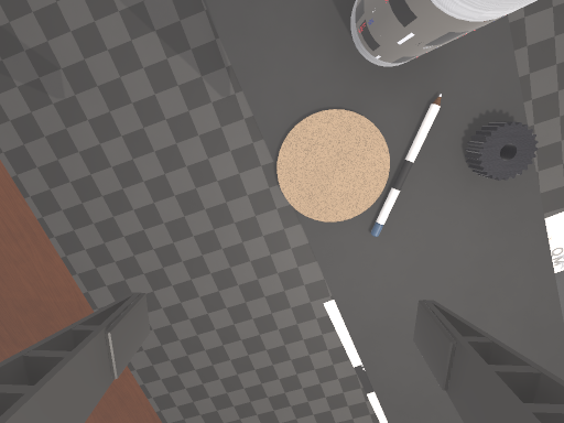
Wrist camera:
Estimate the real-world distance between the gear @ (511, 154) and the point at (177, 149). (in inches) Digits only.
10.7

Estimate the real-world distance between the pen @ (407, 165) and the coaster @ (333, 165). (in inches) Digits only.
2.4

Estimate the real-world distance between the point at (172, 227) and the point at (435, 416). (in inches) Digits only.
14.1

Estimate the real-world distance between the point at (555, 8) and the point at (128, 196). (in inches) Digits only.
14.6

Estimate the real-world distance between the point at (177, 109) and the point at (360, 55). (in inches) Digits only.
6.0

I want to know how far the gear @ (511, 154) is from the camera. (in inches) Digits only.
9.3

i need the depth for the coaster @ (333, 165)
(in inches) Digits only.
9.8

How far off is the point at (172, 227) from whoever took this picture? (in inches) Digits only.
10.7

